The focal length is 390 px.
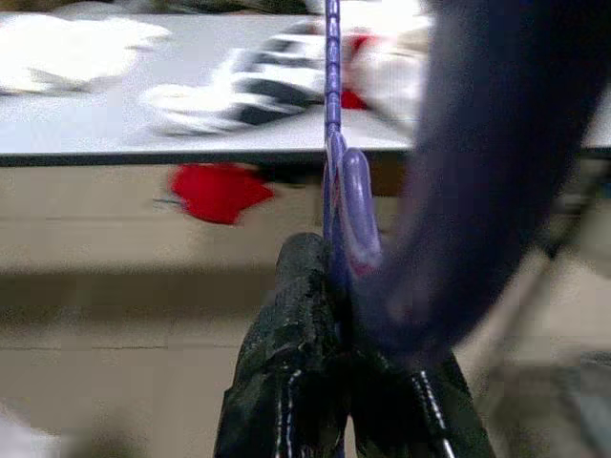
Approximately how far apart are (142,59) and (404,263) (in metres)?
0.676

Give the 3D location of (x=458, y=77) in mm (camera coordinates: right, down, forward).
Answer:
(22, -21, 54)

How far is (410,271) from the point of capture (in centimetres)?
6.4

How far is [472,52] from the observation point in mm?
53

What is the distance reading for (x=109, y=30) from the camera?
682 millimetres

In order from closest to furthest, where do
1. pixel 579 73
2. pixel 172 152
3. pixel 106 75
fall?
pixel 579 73 < pixel 172 152 < pixel 106 75

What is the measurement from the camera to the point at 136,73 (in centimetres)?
56.0

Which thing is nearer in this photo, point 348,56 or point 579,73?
point 579,73

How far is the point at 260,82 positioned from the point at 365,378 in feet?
1.257

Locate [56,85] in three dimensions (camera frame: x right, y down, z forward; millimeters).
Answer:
(-315, -179, 490)

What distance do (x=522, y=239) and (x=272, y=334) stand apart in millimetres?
40

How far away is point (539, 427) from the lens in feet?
2.683

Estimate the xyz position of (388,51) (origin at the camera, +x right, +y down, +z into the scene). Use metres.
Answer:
(0.094, -0.196, 0.430)

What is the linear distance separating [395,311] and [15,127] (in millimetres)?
492

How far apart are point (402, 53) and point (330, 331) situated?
427 millimetres

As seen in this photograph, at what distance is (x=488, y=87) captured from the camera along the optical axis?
52mm

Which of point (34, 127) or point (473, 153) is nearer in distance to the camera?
point (473, 153)

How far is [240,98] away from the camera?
390 mm

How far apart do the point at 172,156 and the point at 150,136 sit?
53mm

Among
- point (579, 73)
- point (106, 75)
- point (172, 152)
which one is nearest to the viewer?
point (579, 73)

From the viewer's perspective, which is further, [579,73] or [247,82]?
[247,82]

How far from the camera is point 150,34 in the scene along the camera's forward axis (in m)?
0.706

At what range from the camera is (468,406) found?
0.062 m
